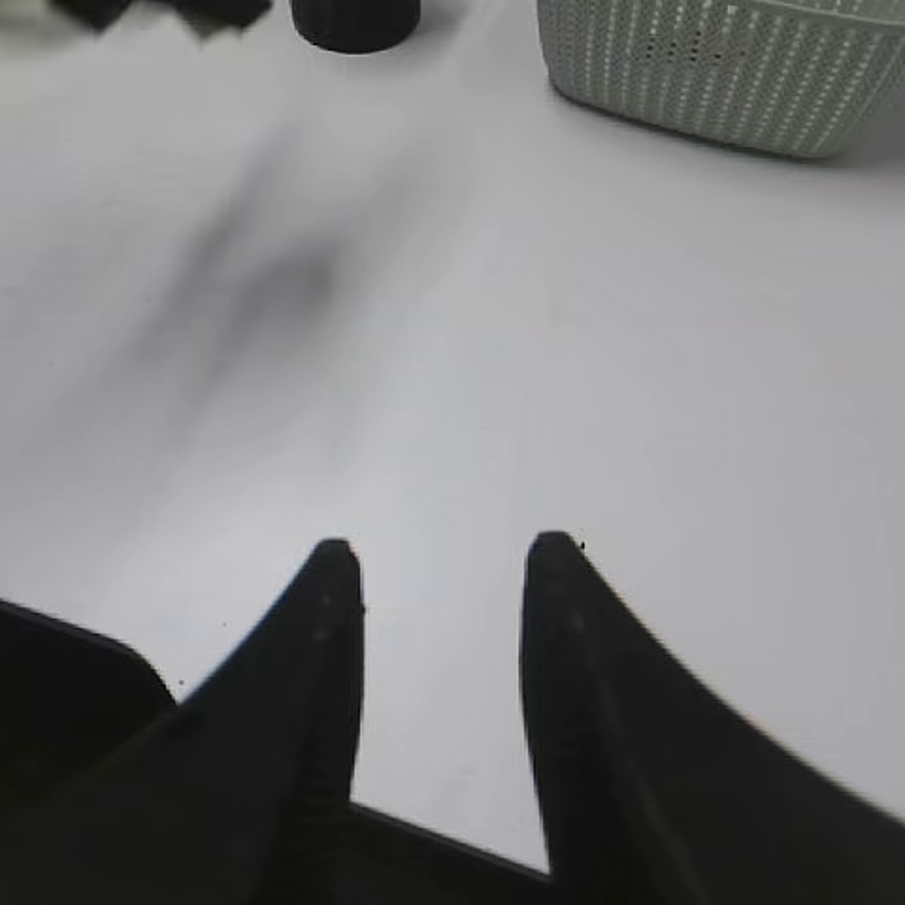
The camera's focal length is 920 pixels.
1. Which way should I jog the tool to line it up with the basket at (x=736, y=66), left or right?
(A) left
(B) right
B
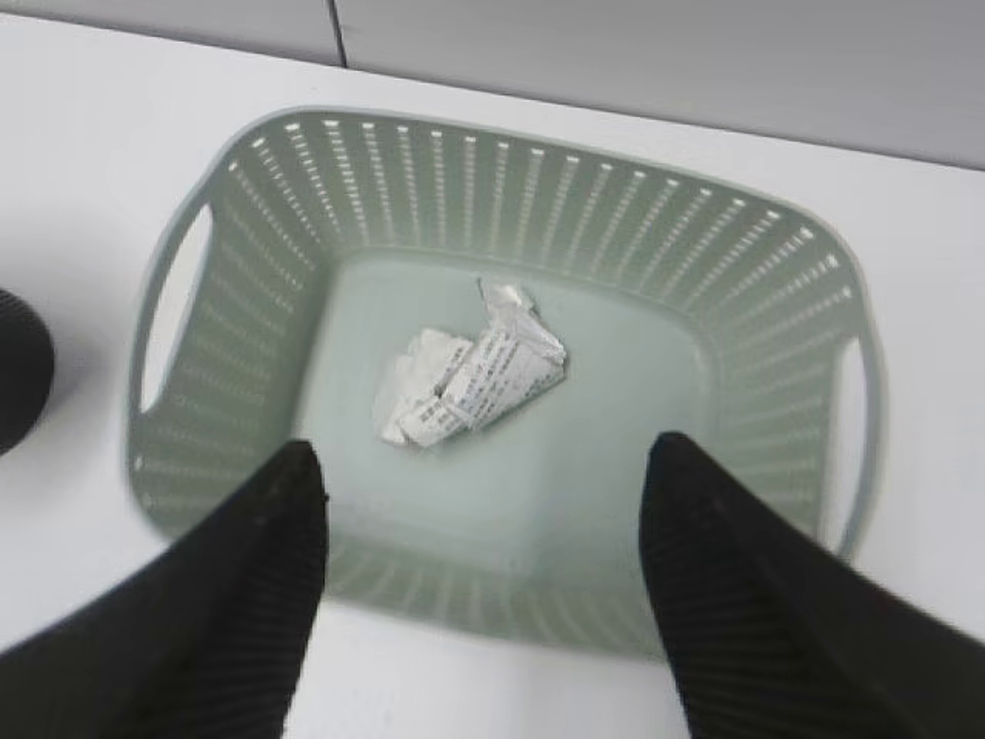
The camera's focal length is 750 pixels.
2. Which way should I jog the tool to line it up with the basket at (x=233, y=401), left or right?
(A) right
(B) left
B
